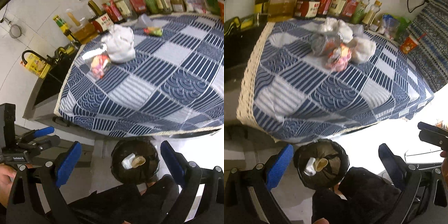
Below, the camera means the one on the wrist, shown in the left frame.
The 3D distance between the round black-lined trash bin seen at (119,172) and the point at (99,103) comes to 43.7 cm.
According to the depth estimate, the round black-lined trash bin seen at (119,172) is 50.3 cm from the camera.
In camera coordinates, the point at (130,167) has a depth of 52.2 cm.
